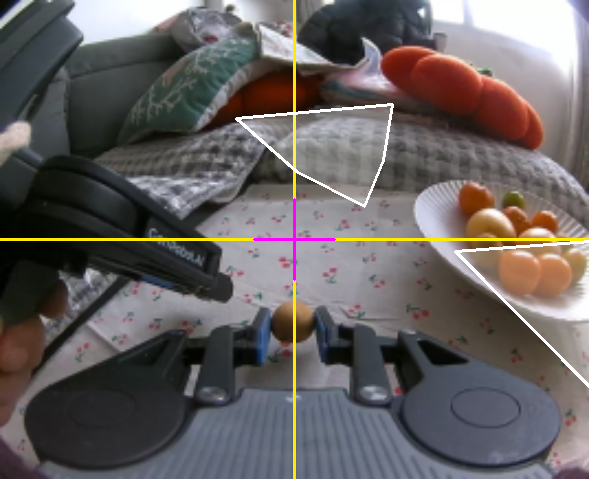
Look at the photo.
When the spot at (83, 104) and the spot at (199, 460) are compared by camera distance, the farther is the spot at (83, 104).
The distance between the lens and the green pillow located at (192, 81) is 39.5 centimetres.
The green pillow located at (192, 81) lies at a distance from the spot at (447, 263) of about 48.0 centimetres.
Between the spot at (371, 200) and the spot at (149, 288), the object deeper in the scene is the spot at (371, 200).
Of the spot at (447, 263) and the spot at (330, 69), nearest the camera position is the spot at (447, 263).
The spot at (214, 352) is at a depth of 7.6 centimetres.
